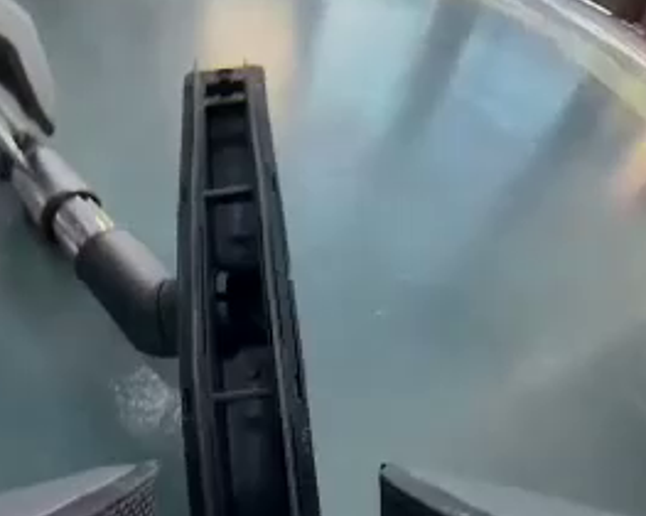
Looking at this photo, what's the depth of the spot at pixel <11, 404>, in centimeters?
Around 15.4 centimeters.
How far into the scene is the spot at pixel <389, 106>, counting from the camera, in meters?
Around 0.382 meters.
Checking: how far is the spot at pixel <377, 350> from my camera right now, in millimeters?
Around 215 millimeters.
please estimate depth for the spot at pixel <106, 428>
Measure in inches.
Around 6.3 inches.
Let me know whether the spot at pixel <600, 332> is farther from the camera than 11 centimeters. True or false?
True.
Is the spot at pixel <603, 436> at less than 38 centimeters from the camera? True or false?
True.
